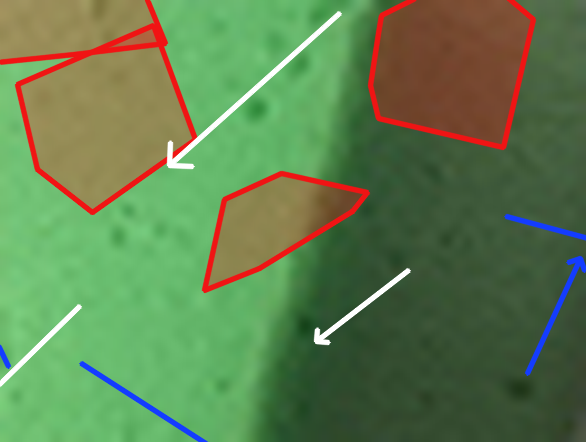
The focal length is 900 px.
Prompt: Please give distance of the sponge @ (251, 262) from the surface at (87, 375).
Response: ~3.0 centimetres

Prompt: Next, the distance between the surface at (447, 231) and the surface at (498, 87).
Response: Estimated: 1.9 centimetres.

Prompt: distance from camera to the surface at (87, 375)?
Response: It's 11.4 centimetres away.

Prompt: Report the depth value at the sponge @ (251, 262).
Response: It's about 10.0 centimetres away.

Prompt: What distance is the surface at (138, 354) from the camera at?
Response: Looks like 10.8 centimetres.

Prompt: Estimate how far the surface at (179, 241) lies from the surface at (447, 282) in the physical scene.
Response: Roughly 3.2 centimetres in a straight line.

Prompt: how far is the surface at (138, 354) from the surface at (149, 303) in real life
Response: That's roughly 0.6 centimetres.

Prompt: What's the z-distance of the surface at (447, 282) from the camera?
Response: Close to 11.1 centimetres.

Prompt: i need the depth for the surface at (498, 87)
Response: I'd say 11.4 centimetres.

